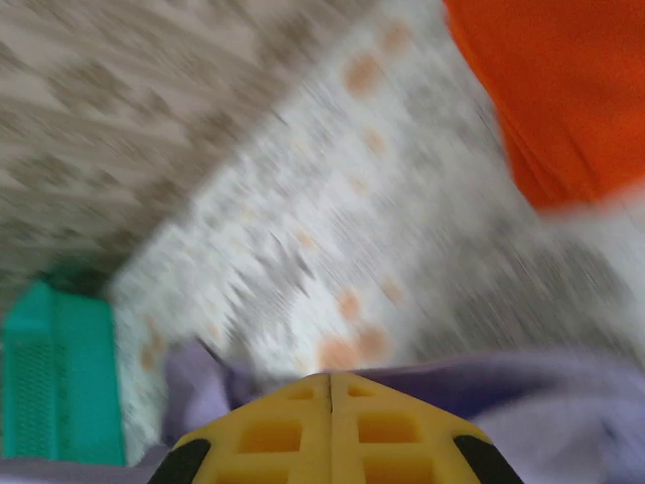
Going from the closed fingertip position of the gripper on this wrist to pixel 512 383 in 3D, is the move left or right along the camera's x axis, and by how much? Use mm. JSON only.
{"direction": "right", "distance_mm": 120}

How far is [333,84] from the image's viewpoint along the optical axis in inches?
15.12

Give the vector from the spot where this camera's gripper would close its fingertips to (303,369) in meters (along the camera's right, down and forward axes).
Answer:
(-0.022, 0.089, 0.291)

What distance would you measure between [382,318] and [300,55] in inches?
11.30

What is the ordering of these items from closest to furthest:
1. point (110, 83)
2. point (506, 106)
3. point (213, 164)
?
point (506, 106)
point (110, 83)
point (213, 164)

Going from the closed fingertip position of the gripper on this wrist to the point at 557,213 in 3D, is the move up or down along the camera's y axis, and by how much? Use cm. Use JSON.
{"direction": "up", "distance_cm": 5.4}

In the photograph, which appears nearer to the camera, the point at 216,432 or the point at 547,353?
the point at 216,432

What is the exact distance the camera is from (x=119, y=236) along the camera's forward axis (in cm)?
62.1

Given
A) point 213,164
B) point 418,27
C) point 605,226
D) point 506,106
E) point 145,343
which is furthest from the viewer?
point 145,343

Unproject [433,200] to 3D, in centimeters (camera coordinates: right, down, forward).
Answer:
(8.5, -3.3, 30.9)

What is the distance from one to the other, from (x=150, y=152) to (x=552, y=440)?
48.1cm

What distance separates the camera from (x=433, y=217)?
0.308 meters

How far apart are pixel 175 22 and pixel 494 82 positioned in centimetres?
27.1

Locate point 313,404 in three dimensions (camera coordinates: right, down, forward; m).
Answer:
(-0.002, 0.031, 0.074)

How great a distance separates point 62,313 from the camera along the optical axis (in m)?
0.595

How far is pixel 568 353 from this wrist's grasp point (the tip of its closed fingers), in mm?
208

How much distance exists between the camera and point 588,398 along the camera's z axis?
0.222 metres

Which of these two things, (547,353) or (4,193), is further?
(4,193)

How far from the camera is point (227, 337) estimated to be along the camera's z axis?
46.4 cm

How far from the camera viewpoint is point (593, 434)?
0.718 feet

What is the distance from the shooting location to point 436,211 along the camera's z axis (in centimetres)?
30.7

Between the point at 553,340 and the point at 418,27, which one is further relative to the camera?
the point at 418,27

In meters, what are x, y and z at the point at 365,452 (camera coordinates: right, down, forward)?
(0.006, 0.033, 0.061)

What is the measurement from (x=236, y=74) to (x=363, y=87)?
143mm

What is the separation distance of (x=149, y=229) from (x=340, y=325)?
41.4 cm

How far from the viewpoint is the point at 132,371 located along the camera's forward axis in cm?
61.3

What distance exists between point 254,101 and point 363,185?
0.192 metres
